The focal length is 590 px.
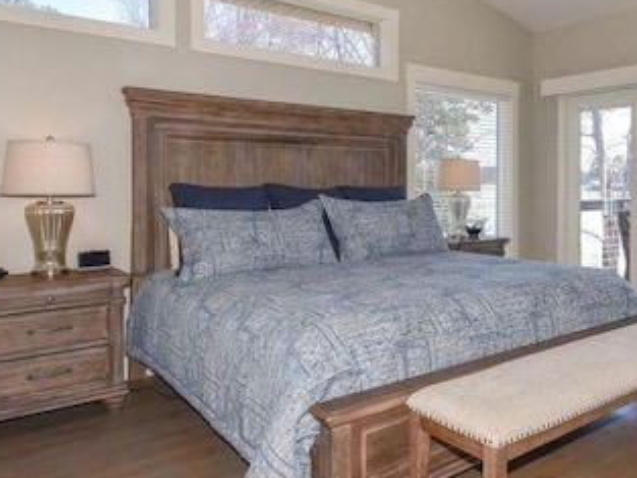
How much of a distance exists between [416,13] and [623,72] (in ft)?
6.13

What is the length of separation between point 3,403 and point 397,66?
11.2 feet

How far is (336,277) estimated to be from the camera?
118 inches

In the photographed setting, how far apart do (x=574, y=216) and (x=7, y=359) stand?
459 cm

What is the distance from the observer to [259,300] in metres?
2.54

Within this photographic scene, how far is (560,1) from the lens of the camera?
491 cm

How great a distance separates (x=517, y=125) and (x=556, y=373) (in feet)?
13.3

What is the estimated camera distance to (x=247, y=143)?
4.12 meters

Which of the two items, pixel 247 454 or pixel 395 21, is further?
pixel 395 21

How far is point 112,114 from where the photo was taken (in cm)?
377

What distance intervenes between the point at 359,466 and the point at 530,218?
436cm

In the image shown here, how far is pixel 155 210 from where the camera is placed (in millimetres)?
3855

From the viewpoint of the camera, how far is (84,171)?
3.34m

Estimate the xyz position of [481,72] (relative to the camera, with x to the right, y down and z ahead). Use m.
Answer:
(1.52, -1.56, 5.27)

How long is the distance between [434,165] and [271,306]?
3112mm

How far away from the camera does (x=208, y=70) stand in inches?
159

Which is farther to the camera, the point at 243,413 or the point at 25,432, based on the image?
the point at 25,432

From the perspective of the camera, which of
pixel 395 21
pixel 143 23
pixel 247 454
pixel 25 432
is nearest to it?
pixel 247 454

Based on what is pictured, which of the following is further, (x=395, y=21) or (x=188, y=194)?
(x=395, y=21)

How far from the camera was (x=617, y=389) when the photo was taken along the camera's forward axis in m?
2.03

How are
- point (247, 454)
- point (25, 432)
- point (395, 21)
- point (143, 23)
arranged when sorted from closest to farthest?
point (247, 454) < point (25, 432) < point (143, 23) < point (395, 21)

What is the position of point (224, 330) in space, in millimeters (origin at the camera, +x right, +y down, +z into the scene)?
(-348, 359, 2505)

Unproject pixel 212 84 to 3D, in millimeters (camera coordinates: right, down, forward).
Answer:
(-657, -1021, 4042)
